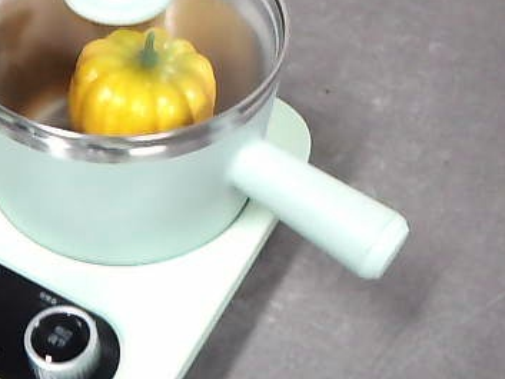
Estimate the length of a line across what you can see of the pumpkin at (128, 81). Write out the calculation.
Real size ≈ 7.8 cm
Edges: (69, 86), (214, 76)
Apparent size = √((214 - 69)² + (86 - 76)²) = 145 px
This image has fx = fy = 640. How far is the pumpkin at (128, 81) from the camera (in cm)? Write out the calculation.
Depth = focal length · real size / apparent size = 640 · 7.8 / 145 = 34.4 cm
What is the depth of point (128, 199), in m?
0.288
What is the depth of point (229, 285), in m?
0.333
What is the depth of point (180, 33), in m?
0.352
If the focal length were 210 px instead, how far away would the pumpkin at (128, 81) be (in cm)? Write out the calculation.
Depth = focal length · real size / apparent size = 210 · 7.8 / 145 = 11.3 cm
